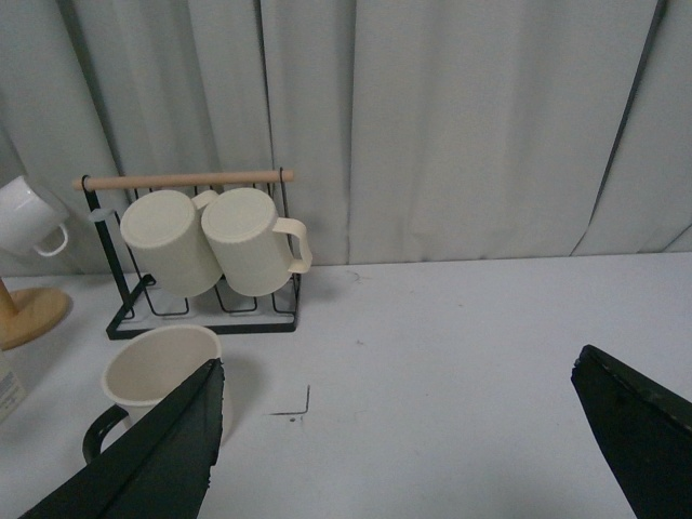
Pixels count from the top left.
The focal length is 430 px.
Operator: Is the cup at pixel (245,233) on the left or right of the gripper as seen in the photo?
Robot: left
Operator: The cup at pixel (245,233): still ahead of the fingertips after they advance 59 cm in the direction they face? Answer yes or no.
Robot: no
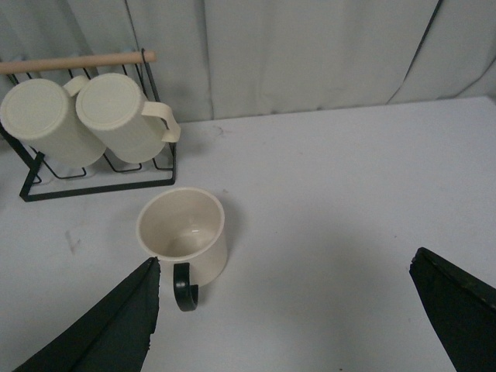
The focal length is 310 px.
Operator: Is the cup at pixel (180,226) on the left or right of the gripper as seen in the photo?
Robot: left
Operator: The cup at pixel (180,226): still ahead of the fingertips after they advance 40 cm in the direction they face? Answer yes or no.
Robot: no
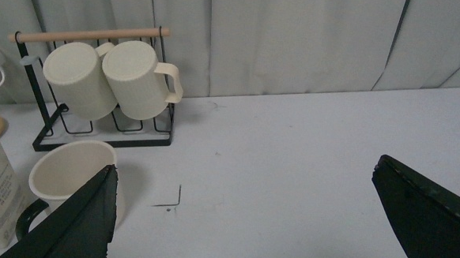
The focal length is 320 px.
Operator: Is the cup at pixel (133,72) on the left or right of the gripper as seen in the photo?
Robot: left
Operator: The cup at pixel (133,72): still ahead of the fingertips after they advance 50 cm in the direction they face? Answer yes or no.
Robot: no
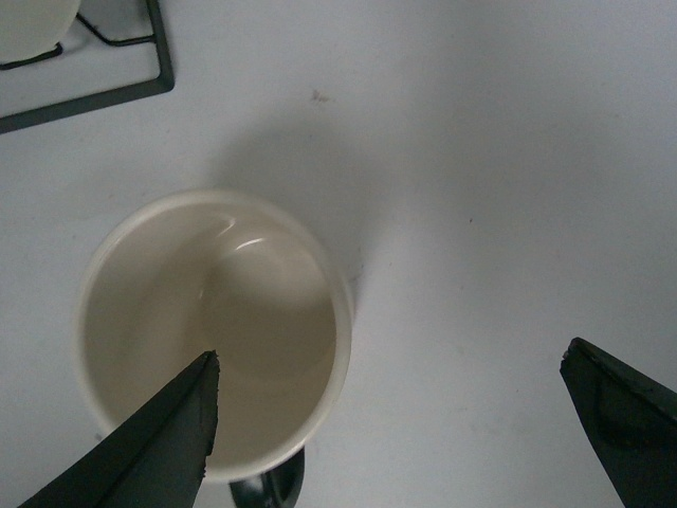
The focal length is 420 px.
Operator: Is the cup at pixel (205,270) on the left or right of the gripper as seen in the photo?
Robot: left
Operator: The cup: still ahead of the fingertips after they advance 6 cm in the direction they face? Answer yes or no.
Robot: yes
